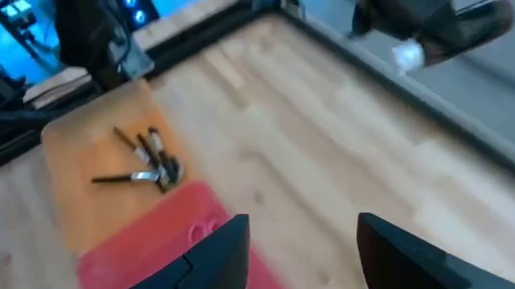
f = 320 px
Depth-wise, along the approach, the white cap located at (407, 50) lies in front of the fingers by 21.4 cm.
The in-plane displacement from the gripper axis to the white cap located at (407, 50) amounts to 10.4 cm right and 6.0 cm up.
